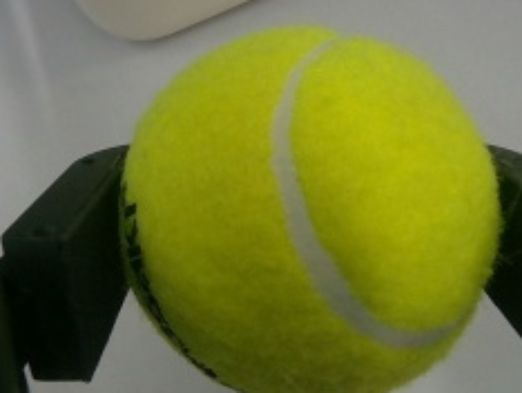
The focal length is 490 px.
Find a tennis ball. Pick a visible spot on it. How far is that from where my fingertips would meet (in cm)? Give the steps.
Where the fingertips would meet: pixel (302, 224), depth ~ 11.2 cm
Tennis ball: pixel (308, 199), depth ~ 6.5 cm
Ahead = object depth - fingertip depth = 6.5 - 11.2 = -4.7 cm
Right of the fingertips ~ -0.3 cm
Down from the fingertips ~ -0.7 cm
Straight-line distance = sqrt(ahead**2 + right**2 + down**2) = sqrt((-4.7)**2 + (-0.3)**2 + (-0.7)**2) = 4.8 cm
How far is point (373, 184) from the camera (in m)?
0.066
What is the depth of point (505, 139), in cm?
20.9
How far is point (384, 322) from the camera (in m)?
0.067
